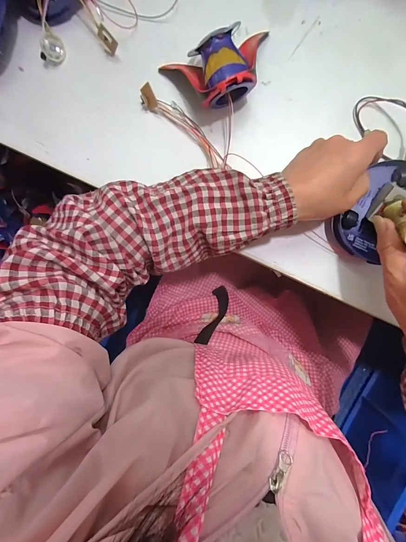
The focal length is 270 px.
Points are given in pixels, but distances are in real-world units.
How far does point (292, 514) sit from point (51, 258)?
0.825 feet

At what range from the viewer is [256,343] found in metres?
0.414

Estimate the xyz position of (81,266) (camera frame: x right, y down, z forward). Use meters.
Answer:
(-0.096, -0.004, 0.215)

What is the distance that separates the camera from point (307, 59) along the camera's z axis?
1.056 feet

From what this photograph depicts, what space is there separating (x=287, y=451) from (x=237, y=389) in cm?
5.8

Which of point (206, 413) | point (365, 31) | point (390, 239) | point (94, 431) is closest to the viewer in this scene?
point (94, 431)

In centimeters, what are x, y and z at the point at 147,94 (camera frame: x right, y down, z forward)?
(-6.5, -20.4, 31.6)

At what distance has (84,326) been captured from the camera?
8.22 inches

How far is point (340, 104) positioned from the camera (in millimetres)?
321

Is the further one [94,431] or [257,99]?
[257,99]

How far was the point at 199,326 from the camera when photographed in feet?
1.430

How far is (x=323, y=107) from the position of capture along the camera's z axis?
1.061 ft

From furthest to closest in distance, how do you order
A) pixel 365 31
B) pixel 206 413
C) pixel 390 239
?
pixel 365 31 > pixel 390 239 > pixel 206 413

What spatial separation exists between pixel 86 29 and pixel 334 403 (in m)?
0.651

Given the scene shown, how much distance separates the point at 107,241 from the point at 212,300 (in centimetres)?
28.0

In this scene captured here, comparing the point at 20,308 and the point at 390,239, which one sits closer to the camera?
the point at 20,308

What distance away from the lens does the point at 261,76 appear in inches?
12.70

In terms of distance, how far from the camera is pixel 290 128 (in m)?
0.323

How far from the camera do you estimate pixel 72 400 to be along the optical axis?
0.565 ft

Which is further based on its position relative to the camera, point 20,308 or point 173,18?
point 173,18

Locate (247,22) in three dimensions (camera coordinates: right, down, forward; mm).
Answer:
(53, -291, 320)

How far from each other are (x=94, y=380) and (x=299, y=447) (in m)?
0.161

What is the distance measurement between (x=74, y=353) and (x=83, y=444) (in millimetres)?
55
